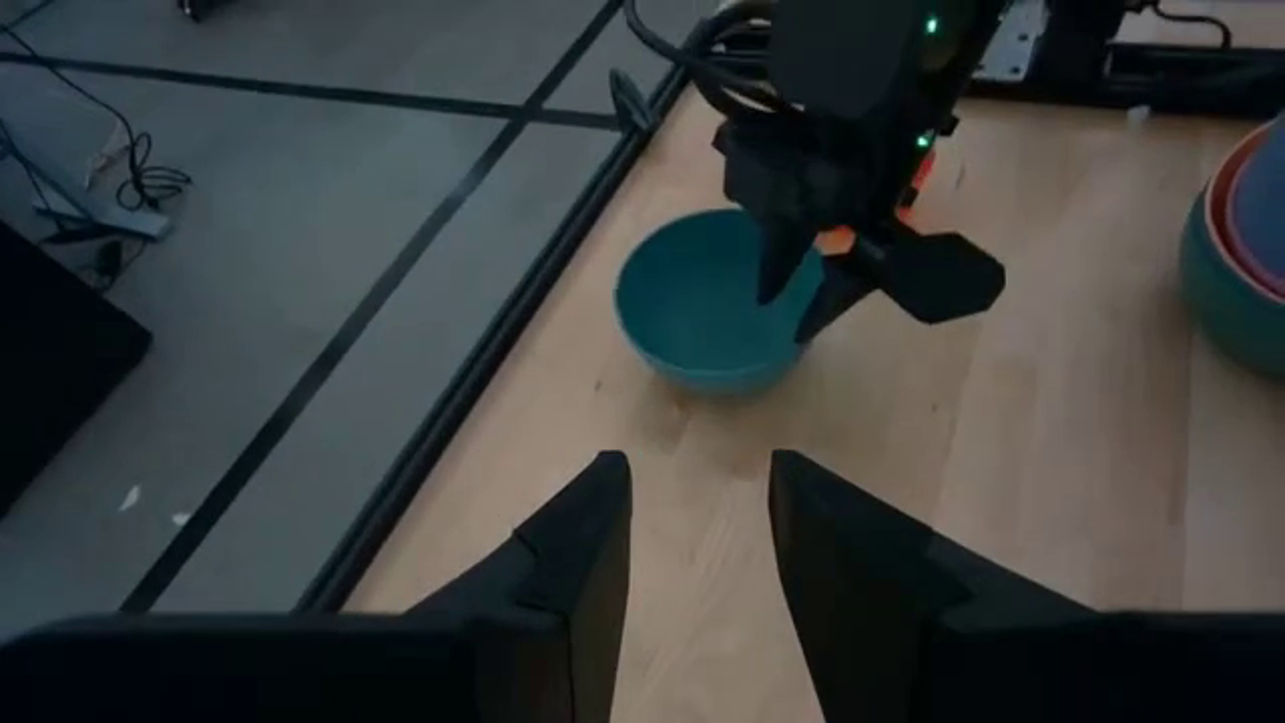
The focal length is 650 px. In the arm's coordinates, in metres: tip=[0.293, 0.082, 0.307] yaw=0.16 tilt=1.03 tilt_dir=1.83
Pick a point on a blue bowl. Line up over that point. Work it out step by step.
Blue bowl: at (711, 340)
Going straight down, the gripper lands: below the image
Gap right in the image ≈ -0.009 m
Gap up in the image ≈ 0.281 m
Image right, in the arm's axes = (cos(yaw), sin(yaw)) = (cos(0.16), sin(0.16)) = (0.987, 0.159)
Image up, in the arm's axes = (-sin(yaw), cos(yaw)) = (-0.159, 0.987)
Move = gap right × image right + gap up × image up = -0.009 × (0.987, 0.159) + 0.281 × (-0.159, 0.987) = (-0.054, 0.276) m
Target = tip + move = (0.293, 0.082) + (-0.054, 0.276) = (0.239, 0.358) m
Length of the move = √((-0.054)² + 0.276²) = 0.281 m
Lined up before the move (within 0.02 m)? 0.281 ≥ 0.02, so no
